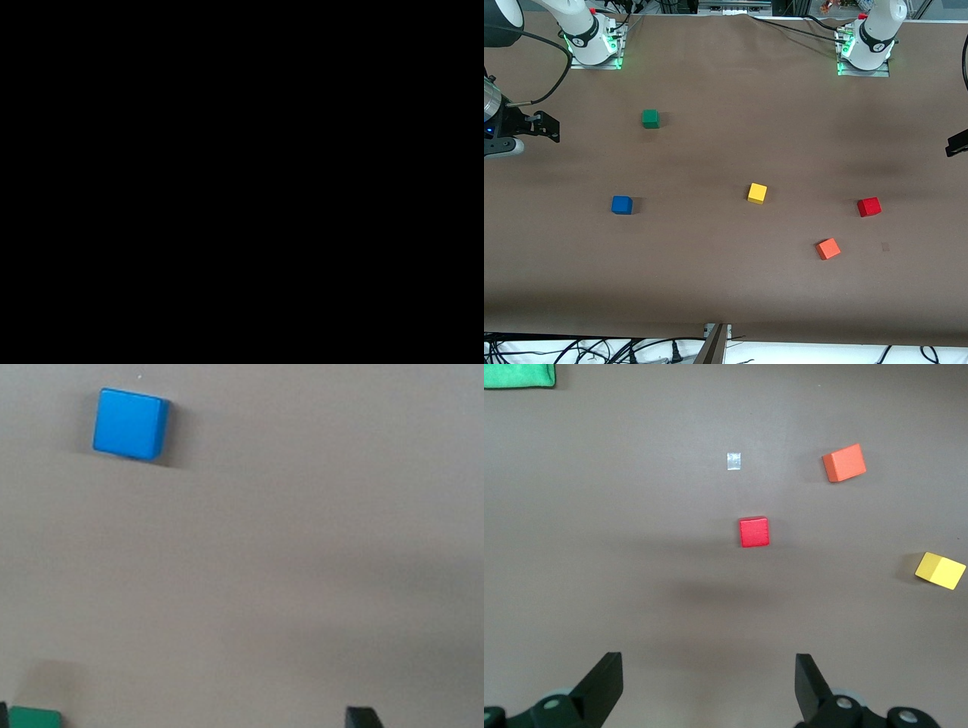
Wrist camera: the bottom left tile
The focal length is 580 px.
**Before approaching the blue cube at (132, 425), how far must I move horizontally and vertically to be lined up, in m?**
Left: 0.056 meters, up: 0.094 meters

**How far forward until the jaws are level with the blue cube at (132, 425), in m?**
0.310 meters

